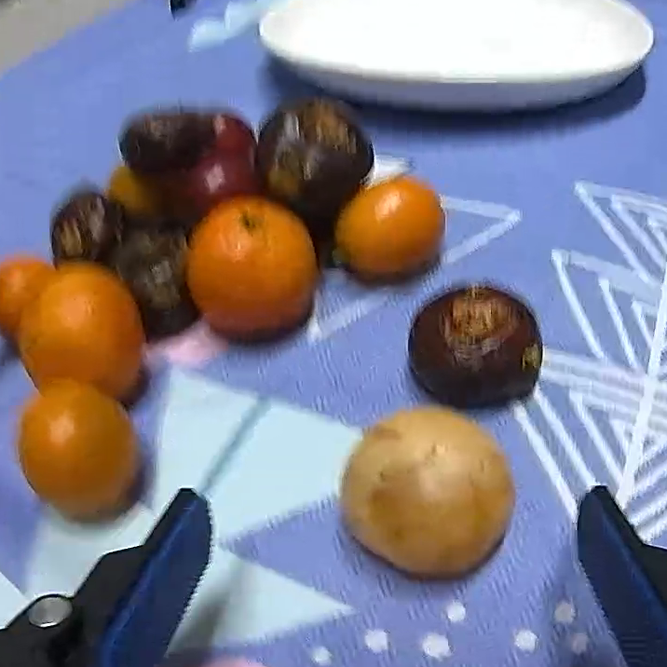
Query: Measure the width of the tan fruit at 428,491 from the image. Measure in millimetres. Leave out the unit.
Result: 41
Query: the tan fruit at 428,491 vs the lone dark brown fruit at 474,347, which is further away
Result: lone dark brown fruit
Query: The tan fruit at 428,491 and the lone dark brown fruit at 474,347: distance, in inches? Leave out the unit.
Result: 2.1
